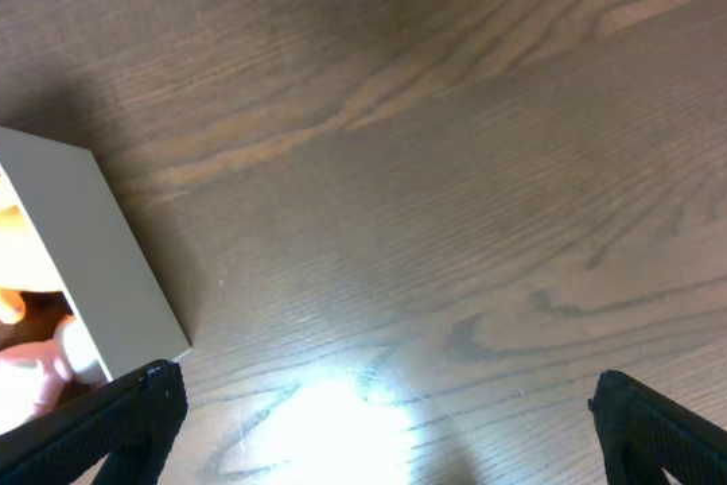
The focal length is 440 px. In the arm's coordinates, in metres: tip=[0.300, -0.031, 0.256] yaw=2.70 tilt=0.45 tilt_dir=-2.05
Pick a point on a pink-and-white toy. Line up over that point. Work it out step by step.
Pink-and-white toy: at (12, 384)
Going straight down, the gripper lands at: (380, 289)
Gap right in the image ≈ -0.241 m
Gap up in the image ≈ -0.057 m
Image right, in the arm's axes = (cos(yaw), sin(yaw)) = (cos(2.70), sin(2.70)) = (-0.904, 0.427)
Image up, in the arm's axes = (-sin(yaw), cos(yaw)) = (-0.427, -0.904)
Move = gap right × image right + gap up × image up = -0.241 × (-0.904, 0.427) + (-0.057) × (-0.427, -0.904) = (0.242, -0.051) m
Goal = tip + move = (0.300, -0.031) + (0.242, -0.051) = (0.542, -0.082) m
Distance to move = √(0.242² + (-0.051)²) = 0.247 m
Lined up before moving (within 0.02 m)? 0.247 ≥ 0.02, so no
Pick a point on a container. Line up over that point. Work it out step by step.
Container: at (86, 256)
Going straight down, the gripper lands at: (380, 289)
Gap right in the image ≈ -0.198 m
Gap up in the image ≈ 0.026 m
Image right, in the arm's axes = (cos(yaw), sin(yaw)) = (cos(2.70), sin(2.70)) = (-0.904, 0.427)
Image up, in the arm's axes = (-sin(yaw), cos(yaw)) = (-0.427, -0.904)
Move = gap right × image right + gap up × image up = -0.198 × (-0.904, 0.427) + 0.026 × (-0.427, -0.904) = (0.168, -0.108) m
Goal = tip + move = (0.300, -0.031) + (0.168, -0.108) = (0.468, -0.139) m
Distance to move = √(0.168² + (-0.108)²) = 0.200 m
Lined up before moving (within 0.02 m)? 0.200 ≥ 0.02, so no
